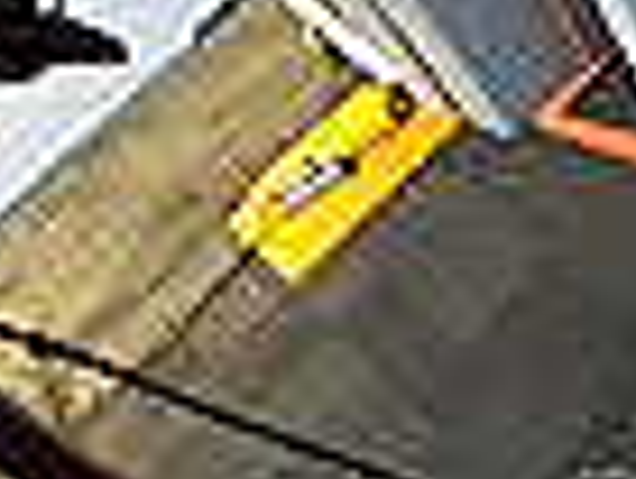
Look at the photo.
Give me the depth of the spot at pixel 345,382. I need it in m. 1.64 metres
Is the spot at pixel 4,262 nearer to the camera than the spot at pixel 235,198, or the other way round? the spot at pixel 235,198
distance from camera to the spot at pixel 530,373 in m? 1.35 metres
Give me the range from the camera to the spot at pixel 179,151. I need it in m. 3.05 metres
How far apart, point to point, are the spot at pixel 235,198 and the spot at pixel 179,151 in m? 0.64 metres
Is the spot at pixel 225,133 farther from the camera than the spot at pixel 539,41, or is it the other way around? the spot at pixel 225,133
